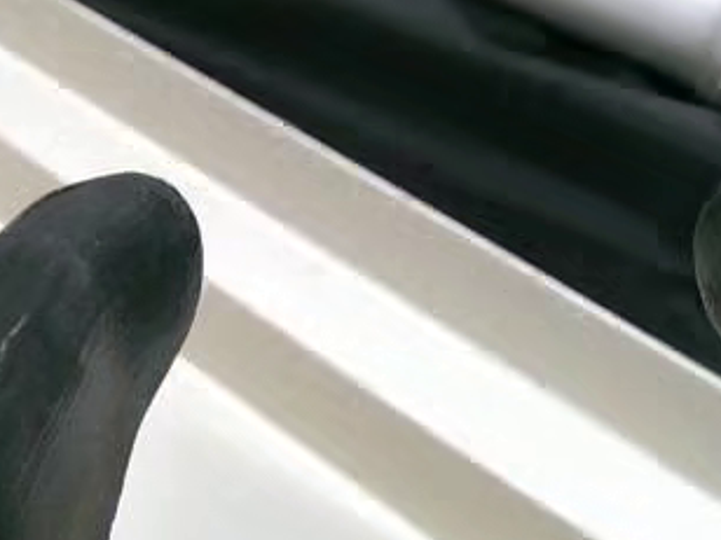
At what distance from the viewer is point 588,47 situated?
355 millimetres

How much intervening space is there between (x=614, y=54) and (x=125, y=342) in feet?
1.014

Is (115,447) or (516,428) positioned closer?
(115,447)

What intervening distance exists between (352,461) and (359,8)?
182 mm

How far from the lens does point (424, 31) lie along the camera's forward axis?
33.7cm

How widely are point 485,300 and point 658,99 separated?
12.6 cm

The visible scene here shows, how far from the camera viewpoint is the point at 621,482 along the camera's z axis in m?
0.229

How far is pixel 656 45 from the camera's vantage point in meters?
0.340

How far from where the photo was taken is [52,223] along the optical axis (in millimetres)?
79

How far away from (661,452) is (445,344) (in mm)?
59

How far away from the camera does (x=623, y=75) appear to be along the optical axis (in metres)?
0.342

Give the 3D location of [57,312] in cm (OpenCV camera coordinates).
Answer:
(-2.2, 0.3, 6.9)

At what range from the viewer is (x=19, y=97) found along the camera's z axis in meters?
0.294

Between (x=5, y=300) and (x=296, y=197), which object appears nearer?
(x=5, y=300)

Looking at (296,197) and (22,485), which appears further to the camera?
(296,197)

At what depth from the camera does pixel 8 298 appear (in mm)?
69

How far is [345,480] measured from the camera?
225 mm

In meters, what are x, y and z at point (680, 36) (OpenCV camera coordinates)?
(0.115, -0.084, 0.334)

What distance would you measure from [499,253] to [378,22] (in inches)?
5.05

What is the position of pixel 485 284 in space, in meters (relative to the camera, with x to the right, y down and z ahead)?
(0.033, 0.003, 0.252)

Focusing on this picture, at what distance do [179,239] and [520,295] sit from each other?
6.48 inches
